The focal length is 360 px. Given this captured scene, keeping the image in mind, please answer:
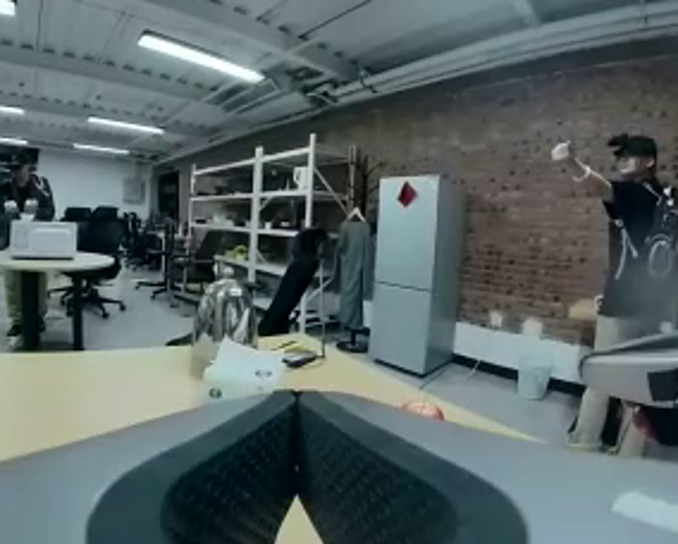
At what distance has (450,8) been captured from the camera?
2.334 m

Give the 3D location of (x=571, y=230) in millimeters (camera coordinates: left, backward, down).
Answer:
(-1699, -2437, -263)

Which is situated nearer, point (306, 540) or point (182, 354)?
point (306, 540)

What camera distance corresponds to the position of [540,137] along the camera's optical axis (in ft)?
8.219

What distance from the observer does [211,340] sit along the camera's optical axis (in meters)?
0.736

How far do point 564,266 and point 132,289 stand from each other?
4.976 meters

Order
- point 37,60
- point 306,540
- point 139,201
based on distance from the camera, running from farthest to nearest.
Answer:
point 139,201, point 37,60, point 306,540

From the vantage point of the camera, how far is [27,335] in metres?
1.948

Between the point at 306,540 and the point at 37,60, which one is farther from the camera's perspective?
the point at 37,60

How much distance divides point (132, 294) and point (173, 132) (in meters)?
2.525

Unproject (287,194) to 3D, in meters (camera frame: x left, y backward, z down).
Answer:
(0.507, -3.515, -0.776)

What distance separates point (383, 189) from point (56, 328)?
3.120m

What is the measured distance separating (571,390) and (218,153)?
532.5 centimetres

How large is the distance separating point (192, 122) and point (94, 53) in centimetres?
210.3

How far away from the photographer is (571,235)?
244.0 centimetres

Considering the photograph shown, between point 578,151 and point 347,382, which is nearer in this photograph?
point 347,382

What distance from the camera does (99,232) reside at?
338.0cm

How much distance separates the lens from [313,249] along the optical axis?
1.665 m

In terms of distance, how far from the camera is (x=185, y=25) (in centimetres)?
253.9

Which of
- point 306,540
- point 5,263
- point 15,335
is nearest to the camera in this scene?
point 306,540

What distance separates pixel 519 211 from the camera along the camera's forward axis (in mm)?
2689

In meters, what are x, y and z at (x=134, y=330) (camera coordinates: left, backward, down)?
(1.869, -3.033, 0.588)

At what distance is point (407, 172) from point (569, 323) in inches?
74.53
